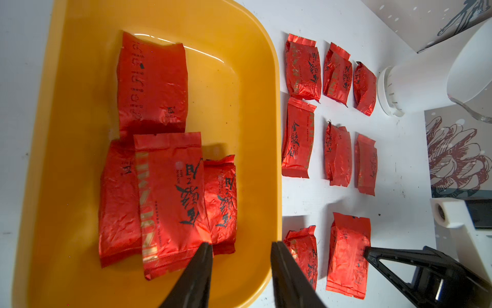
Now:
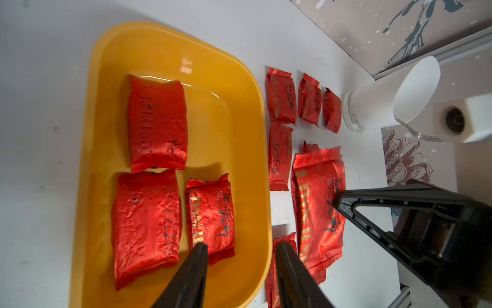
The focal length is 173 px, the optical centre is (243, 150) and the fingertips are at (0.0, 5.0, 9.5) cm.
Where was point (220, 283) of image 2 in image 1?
[217, 278]
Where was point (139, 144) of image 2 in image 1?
[128, 107]
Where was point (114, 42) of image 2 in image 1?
out of view
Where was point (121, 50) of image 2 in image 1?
out of view
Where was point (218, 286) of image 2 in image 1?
[214, 280]
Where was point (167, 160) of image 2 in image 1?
[160, 128]
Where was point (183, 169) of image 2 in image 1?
[180, 141]
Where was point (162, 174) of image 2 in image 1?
[156, 144]
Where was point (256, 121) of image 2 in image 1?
[270, 93]
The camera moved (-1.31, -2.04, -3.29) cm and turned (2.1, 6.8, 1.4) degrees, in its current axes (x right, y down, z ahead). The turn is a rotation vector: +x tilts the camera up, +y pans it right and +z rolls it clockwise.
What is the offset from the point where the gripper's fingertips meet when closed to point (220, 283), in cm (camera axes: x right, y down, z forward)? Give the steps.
In image 1: (217, 278)
Lens distortion: small
Corrected for the turn = (217, 278) rotated by (-2.1, -6.8, -1.4) degrees = (198, 292)
Parallax in x = 198 - 220 = -22 px
Pixels from centre = 198 - 243 = -45 px
Depth = (focal length · move right - pixels from centre · move ahead) / parallax = (173 · (-1.31) - (-45) · (-3.29)) / (-22) = (-226.63 - 148.05) / (-22) = -374.68 / (-22) = 17.0 cm
Right of the camera ≈ -2.3 cm
Down from the camera ≈ 12.3 cm
Offset = (right, down, depth) - fingertips = (-2.3, 12.3, 17.0) - (0.0, 5.0, 9.5) = (-2.3, 7.3, 7.5) cm
Between the fingers? no
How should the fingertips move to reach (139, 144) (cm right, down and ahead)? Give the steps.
In image 1: (128, 107)
Lens distortion: small
Corrected for the turn = (128, 107) rotated by (-2.1, -6.8, -1.4) degrees = (96, 113)
Parallax in x = 96 - 139 = -43 px
Pixels from centre = 96 - 243 = -147 px
Depth = (focal length · move right - pixels from centre · move ahead) / parallax = (173 · (-1.31) - (-147) · (-3.29)) / (-43) = (-226.63 - 483.63) / (-43) = -710.26 / (-43) = 16.5 cm
Right of the camera = (x - centre x) · depth / focal length = (139 - 243) · 16.5 / 173 = -9.9 cm
Down from the camera = (y - centre y) · depth / focal length = (144 - 150) · 16.5 / 173 = -0.6 cm
Offset = (right, down, depth) - fingertips = (-9.9, -0.6, 16.5) - (0.0, 5.0, 9.5) = (-9.9, -5.6, 7.0) cm
Between the fingers? no
